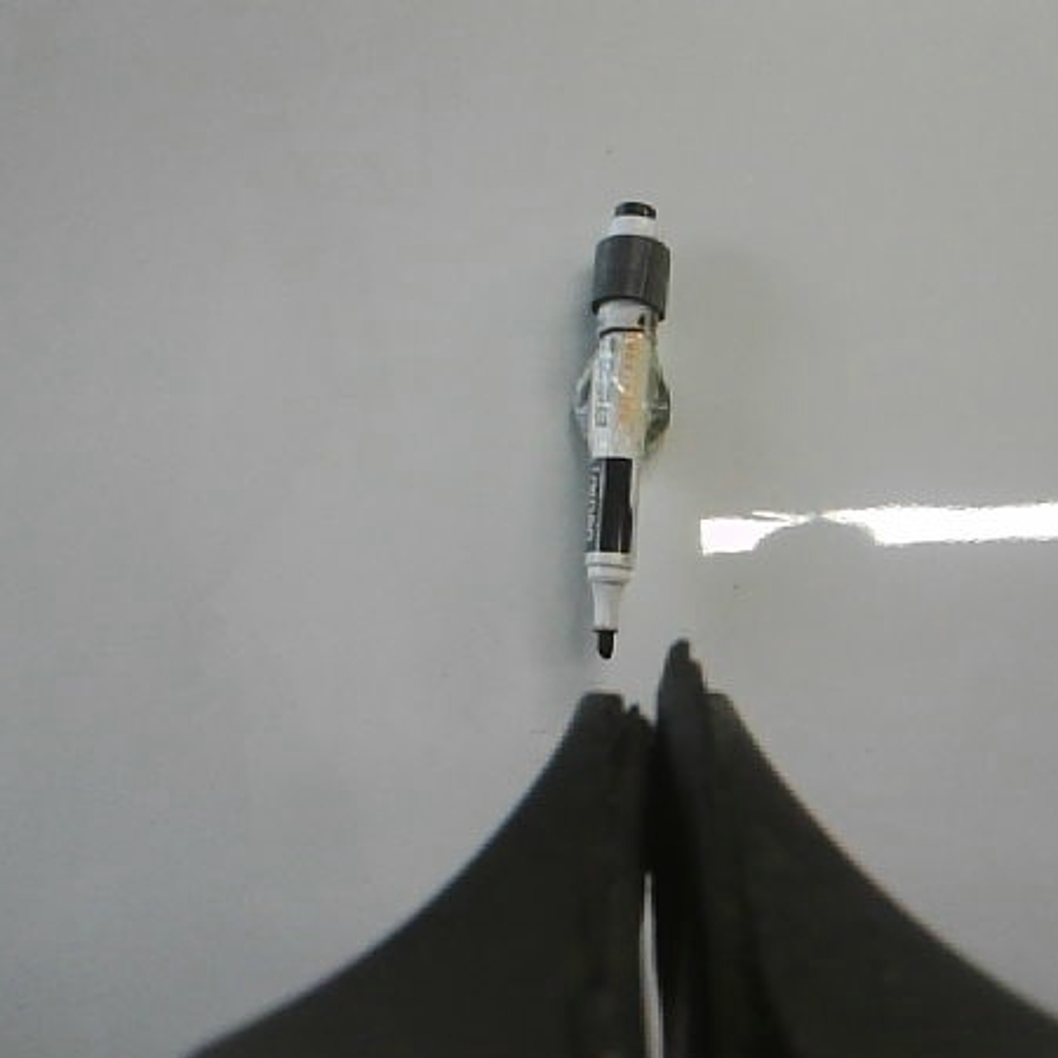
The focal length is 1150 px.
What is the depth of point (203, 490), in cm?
36.4
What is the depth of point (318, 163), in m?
0.378
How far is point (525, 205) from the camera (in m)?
0.376
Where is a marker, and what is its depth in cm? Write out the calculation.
Location: (619, 393)
Endpoints: (621, 205), (621, 593)
Size in the image = 593 - 205 = 388 px
True size: about 11.8 cm
Depth = focal length * true size / size in the image = 1150 * 11.8 / 388 = 35.0 cm
